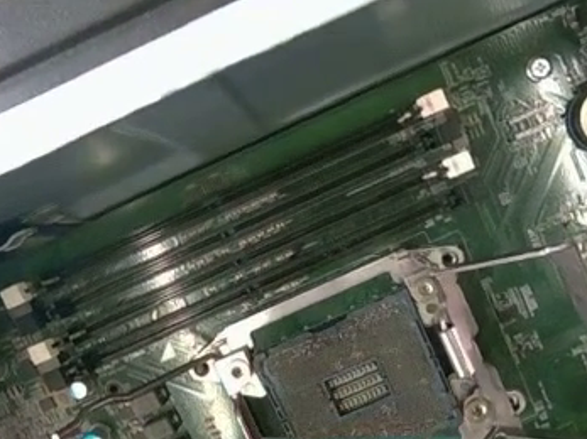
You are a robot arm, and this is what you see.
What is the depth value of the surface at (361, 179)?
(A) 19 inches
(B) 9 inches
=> B
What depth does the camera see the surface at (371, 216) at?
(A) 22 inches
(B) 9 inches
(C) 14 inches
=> B
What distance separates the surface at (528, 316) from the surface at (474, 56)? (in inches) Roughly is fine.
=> 4 inches
